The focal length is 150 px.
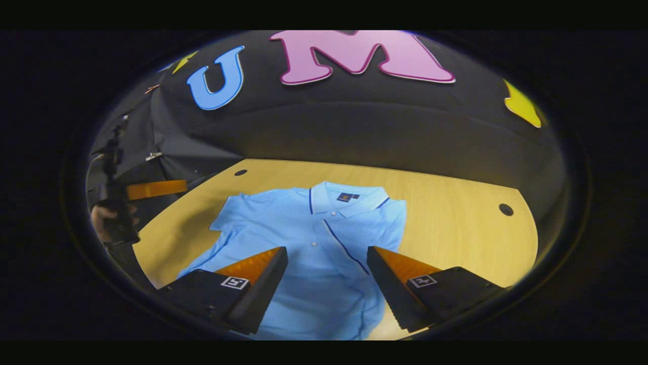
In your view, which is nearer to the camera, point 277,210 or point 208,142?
point 277,210

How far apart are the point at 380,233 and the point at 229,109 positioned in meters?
0.590

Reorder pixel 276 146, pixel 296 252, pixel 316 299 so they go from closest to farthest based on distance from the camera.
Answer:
pixel 316 299
pixel 296 252
pixel 276 146

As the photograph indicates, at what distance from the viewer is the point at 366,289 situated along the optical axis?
6.35 inches

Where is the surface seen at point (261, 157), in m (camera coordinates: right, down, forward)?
(-0.261, -0.176, 0.582)

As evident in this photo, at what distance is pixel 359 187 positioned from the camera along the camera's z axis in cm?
34.6

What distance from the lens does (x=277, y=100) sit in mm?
303

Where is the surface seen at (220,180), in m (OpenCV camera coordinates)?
(-0.419, -0.067, 0.510)

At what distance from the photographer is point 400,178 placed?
0.372 m

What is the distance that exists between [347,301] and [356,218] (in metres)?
0.172

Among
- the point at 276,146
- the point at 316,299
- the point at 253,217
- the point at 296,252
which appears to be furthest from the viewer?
the point at 276,146

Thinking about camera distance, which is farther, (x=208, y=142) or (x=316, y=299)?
(x=208, y=142)

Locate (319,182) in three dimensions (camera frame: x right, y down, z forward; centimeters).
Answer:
(-1.2, -3.7, 40.1)

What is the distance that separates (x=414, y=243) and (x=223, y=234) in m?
0.397

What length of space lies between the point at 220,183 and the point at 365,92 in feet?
1.920

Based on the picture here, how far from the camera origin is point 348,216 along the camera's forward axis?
0.283 m

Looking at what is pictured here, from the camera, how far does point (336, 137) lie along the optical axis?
0.378 meters

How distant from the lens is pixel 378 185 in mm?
362

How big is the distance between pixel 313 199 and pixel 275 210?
9.1 cm

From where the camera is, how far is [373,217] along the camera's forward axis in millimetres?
269

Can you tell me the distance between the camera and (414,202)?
29.9cm

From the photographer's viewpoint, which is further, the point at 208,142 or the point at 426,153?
the point at 208,142

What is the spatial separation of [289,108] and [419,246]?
447 millimetres
